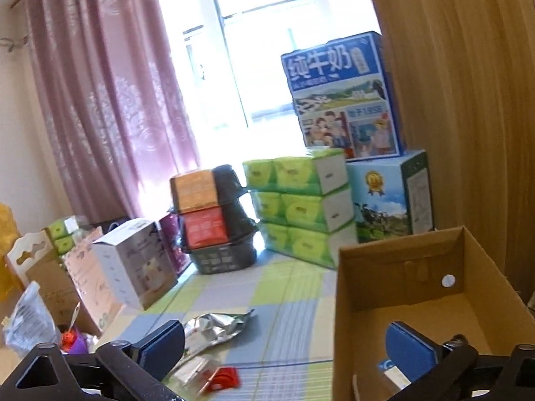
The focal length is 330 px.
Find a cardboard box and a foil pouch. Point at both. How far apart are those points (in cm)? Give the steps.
Cardboard box: pixel (368, 320), depth ~ 53.8 cm
Foil pouch: pixel (218, 326), depth ~ 57.5 cm
Offset across the image ~ 26.1 cm
Depth offset = 57.5 - 53.8 = 3.7 cm
Total distance = sqrt(offset across the image**2 + depth offset**2) = sqrt(26.1**2 + 3.7**2) = 26.4 cm
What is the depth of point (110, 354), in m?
0.078
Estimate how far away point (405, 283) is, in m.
0.529
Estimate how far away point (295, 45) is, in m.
1.566
